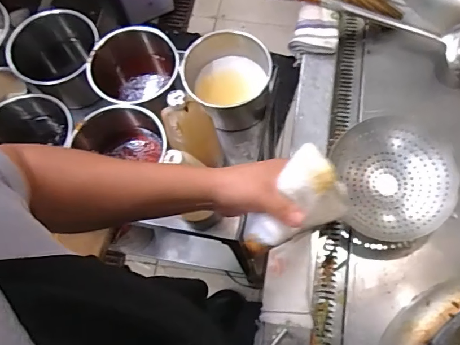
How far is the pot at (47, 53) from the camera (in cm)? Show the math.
Opposite edges: (70, 10), (71, 109)
True size ≈ 21.0 cm
Size in the image = √((71 - 70)² + (109 - 10)²) = 99 px
Focal length ≈ 400 px
Depth = focal length × true size / size in the image = 400 × 21.0 / 99 = 84.8 cm
